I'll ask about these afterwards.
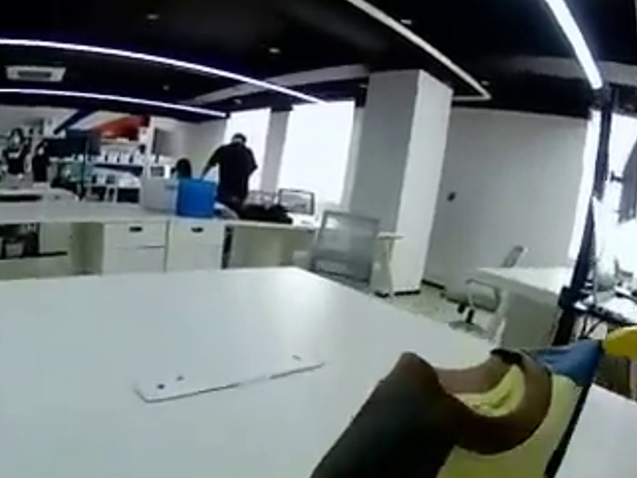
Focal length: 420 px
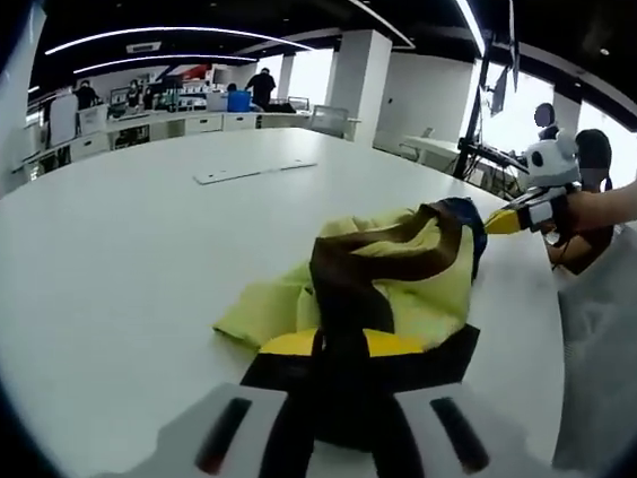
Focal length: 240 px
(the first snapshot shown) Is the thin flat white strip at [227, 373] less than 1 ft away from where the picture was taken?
no
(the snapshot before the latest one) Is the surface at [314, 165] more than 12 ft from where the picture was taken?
yes
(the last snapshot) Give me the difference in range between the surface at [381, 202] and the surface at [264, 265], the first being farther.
0.6 ft.
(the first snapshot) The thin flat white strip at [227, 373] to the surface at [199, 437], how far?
I get 0.5 ft.
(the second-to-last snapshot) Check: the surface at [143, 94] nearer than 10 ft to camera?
no
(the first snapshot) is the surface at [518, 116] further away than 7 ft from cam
yes
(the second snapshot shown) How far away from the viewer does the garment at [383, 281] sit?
Looks like 0.5 ft.
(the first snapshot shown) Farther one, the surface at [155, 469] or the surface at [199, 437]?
The surface at [199, 437] is more distant.
